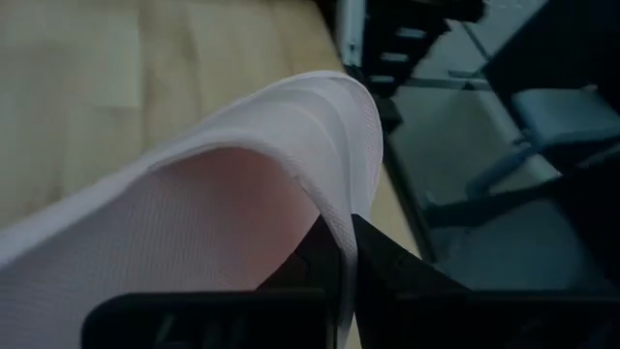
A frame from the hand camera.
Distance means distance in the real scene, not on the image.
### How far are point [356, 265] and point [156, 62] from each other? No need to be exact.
About 26 centimetres.

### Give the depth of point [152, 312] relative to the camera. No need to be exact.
About 4 centimetres.

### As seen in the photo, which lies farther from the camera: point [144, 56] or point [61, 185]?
Point [144, 56].

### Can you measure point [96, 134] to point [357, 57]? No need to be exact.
About 26 centimetres.

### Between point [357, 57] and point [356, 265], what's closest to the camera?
Point [356, 265].

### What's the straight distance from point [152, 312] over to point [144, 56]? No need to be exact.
About 29 centimetres.

